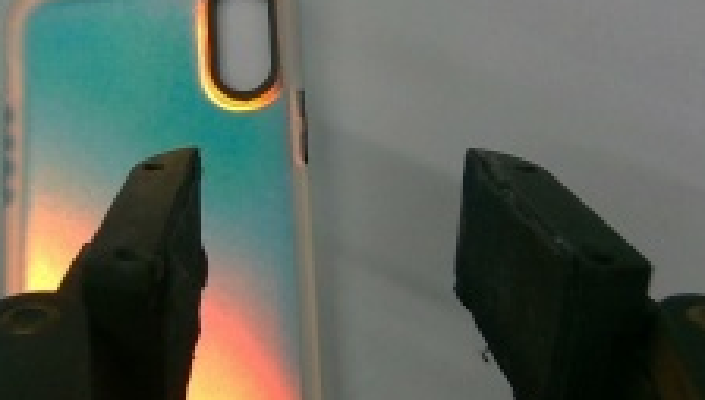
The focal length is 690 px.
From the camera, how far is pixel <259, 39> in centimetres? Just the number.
15.4
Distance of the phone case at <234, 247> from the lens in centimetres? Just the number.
15.0
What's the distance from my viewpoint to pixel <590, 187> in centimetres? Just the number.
14.9
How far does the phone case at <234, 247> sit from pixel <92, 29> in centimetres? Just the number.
6.2
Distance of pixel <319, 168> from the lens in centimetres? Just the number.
15.1
